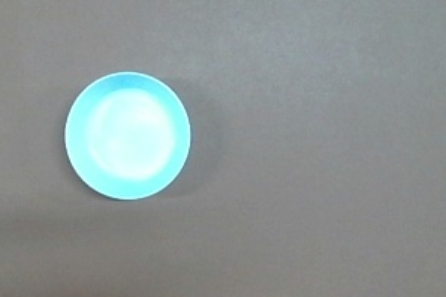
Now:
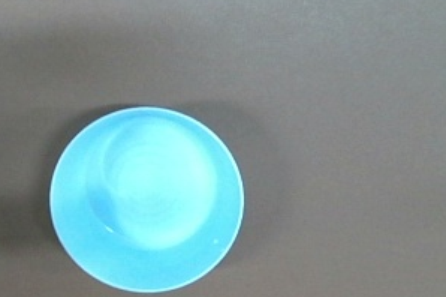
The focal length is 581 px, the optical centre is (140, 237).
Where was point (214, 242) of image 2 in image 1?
[172, 168]
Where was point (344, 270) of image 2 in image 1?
[264, 195]
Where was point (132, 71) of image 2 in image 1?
[117, 60]
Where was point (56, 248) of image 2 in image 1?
[65, 183]
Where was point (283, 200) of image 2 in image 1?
[219, 145]
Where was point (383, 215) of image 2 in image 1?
[287, 154]
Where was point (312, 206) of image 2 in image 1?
[238, 149]
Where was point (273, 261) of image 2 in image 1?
[215, 190]
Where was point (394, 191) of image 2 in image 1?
[292, 137]
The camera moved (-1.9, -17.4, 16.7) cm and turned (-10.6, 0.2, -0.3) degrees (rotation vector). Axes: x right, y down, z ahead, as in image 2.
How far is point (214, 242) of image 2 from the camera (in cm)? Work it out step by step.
Same point in image 1: (172, 168)
Lens distortion: small
Without the rotation = (172, 168) rotated by (10.6, -0.2, 0.3) degrees = (172, 55)
Parallax in y = 55 - 242 = -187 px
Pixels from centre = 55 - 237 = -182 px
Depth = (focal length * move down - pixels from centre * move ahead) / parallax = (581 * (-17.4) - (-182) * 16.7) / (-187) = (-10109.4 - (-3039.4)) / (-187) = -7070 / (-187) = 37.8 cm
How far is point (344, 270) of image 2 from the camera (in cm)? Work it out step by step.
Same point in image 1: (264, 195)
Lens distortion: small
Without the rotation = (264, 195) rotated by (10.6, -0.2, 0.3) degrees = (266, 85)
Parallax in y = 85 - 270 = -185 px
Pixels from centre = 85 - 237 = -152 px
Depth = (focal length * move down - pixels from centre * move ahead) / parallax = (581 * (-17.4) - (-152) * 16.7) / (-185) = (-10109.4 - (-2538.4)) / (-185) = -7571 / (-185) = 40.9 cm
